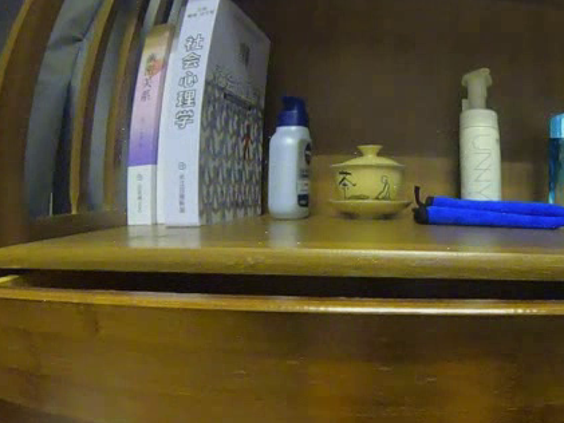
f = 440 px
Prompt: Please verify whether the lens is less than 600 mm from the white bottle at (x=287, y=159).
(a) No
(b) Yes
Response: (b) Yes

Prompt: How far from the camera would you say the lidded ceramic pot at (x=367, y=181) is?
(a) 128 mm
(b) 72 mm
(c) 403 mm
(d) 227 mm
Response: (c) 403 mm

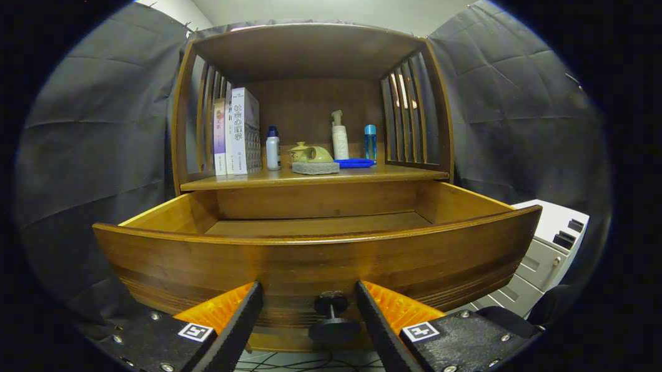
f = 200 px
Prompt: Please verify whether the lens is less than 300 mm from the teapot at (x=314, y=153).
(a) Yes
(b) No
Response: (b) No

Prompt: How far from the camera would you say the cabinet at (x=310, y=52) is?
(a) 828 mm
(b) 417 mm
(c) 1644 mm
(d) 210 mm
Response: (b) 417 mm

